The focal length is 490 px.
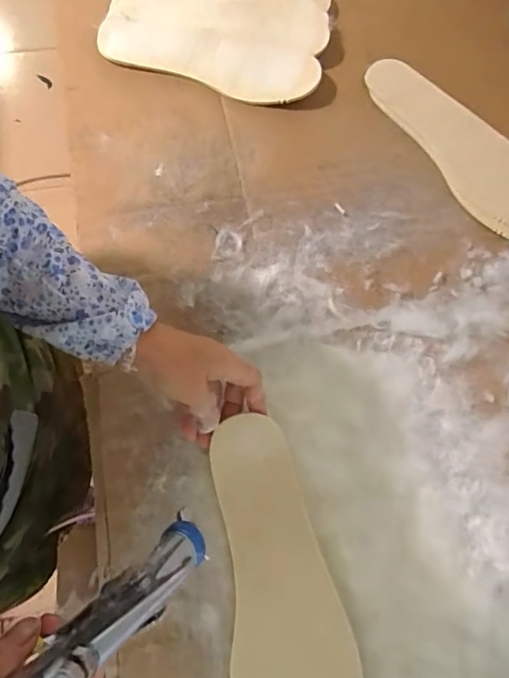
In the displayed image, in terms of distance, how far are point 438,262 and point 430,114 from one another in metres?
0.190

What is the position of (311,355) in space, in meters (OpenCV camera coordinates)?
(0.051, 0.013, 0.462)

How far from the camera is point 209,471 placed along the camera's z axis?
424 millimetres

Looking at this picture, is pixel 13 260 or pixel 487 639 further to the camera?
pixel 487 639

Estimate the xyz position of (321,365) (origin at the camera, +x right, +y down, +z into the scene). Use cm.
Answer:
(5.9, 2.2, 46.0)

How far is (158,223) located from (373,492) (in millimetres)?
335

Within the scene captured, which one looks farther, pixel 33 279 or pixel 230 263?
pixel 230 263

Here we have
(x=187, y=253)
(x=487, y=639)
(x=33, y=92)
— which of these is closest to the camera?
(x=487, y=639)

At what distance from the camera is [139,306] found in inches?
13.31

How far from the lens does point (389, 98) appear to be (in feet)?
1.903

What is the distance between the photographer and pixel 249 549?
41.8cm

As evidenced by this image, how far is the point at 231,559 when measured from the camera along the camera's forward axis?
0.416 m

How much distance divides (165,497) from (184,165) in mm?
349

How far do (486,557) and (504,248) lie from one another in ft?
1.021

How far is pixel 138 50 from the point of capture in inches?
21.72

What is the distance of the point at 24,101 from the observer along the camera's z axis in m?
1.371

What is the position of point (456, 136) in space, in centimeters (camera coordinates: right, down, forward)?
(23.8, -24.3, 57.6)

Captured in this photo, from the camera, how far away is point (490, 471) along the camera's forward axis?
45.1 centimetres

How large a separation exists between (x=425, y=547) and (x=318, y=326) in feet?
0.661

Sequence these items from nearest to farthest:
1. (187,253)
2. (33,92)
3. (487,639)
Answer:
(487,639) < (187,253) < (33,92)

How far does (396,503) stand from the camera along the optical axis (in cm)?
44.1

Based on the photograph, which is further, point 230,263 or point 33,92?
point 33,92

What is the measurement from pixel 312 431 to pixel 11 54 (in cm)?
152.6
